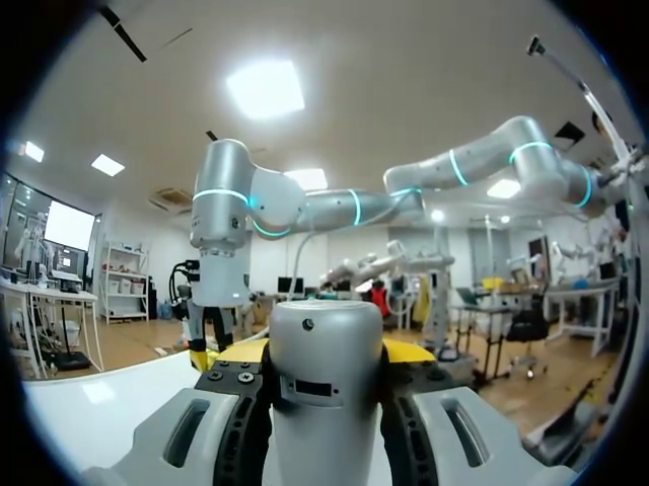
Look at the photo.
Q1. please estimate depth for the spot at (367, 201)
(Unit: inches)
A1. approx. 19.8 in

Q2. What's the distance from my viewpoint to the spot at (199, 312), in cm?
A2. approx. 29.1 cm

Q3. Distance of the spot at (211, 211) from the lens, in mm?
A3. approx. 283 mm

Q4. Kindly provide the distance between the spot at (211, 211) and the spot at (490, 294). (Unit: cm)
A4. approx. 486.5 cm

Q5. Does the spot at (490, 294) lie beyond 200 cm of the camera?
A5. yes

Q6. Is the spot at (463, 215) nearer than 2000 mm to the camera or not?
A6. no

